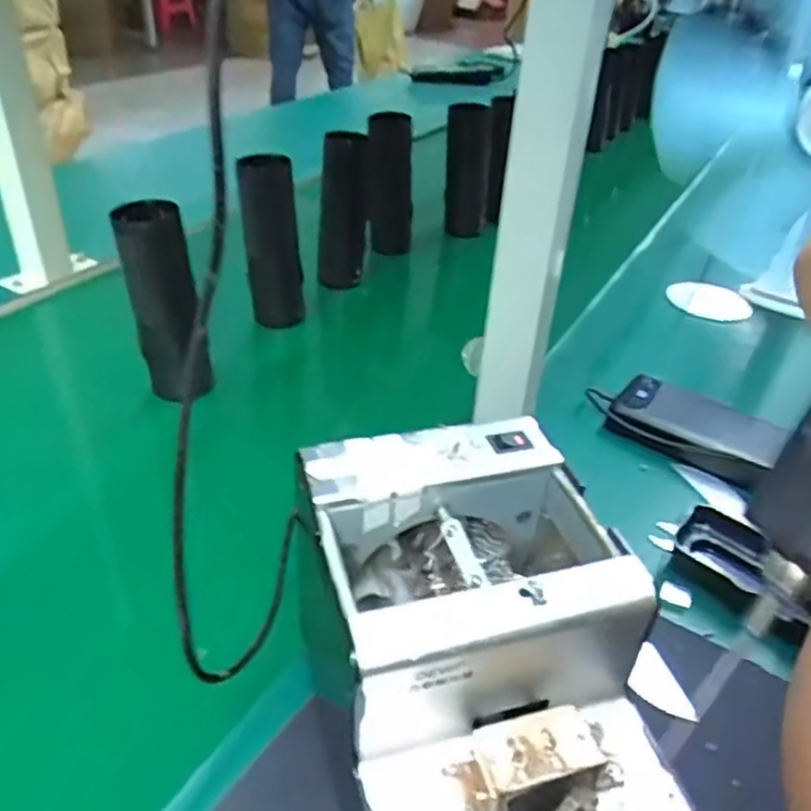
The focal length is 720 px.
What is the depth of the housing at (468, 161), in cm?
93.5
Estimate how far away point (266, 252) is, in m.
0.713
